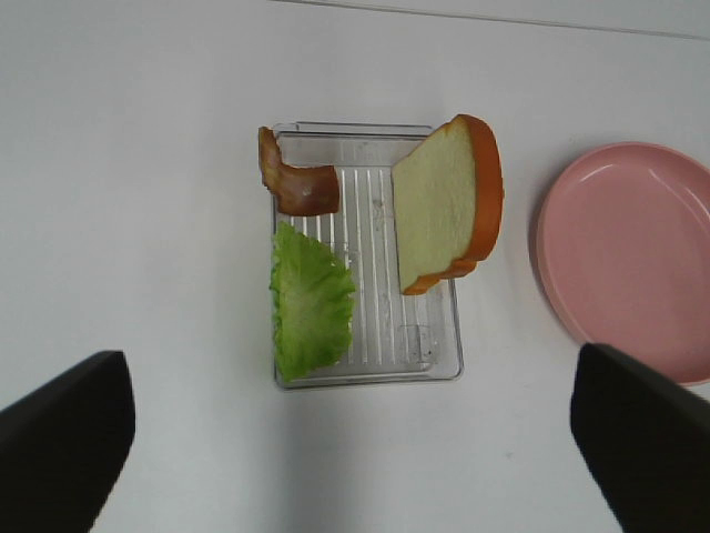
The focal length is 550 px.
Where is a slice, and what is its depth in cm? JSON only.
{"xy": [447, 182], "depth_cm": 36.3}
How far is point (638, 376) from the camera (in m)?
0.101
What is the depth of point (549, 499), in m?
0.421
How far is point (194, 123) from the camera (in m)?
0.451
